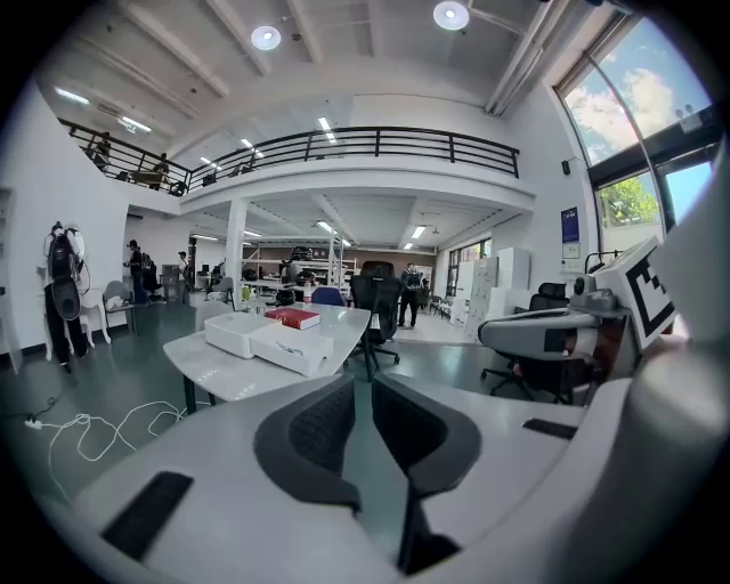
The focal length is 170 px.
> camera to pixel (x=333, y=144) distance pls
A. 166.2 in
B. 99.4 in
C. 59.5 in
B. 99.4 in
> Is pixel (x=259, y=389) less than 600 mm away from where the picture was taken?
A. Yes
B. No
A. Yes
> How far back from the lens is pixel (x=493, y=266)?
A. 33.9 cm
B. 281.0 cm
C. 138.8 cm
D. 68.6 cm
B. 281.0 cm
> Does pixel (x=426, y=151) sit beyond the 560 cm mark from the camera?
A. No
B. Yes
A. No
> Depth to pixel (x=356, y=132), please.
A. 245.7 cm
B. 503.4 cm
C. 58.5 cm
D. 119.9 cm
A. 245.7 cm
